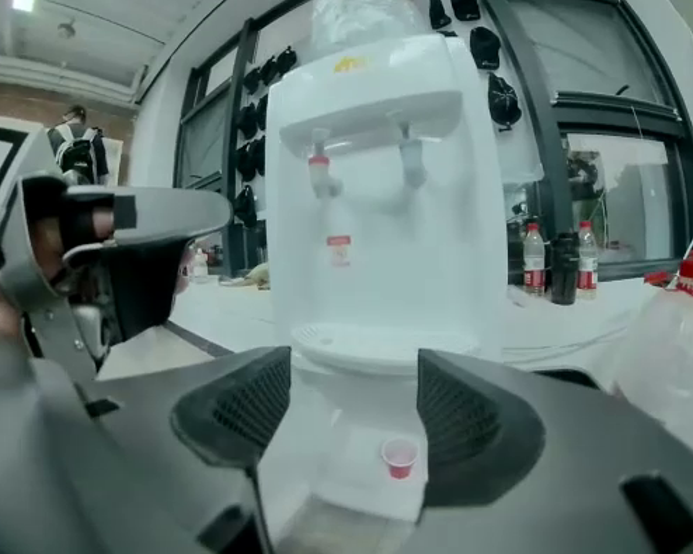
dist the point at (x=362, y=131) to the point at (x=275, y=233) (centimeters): 18.0
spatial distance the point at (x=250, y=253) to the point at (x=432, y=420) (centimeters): 143.4
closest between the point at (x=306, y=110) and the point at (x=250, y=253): point at (x=306, y=110)
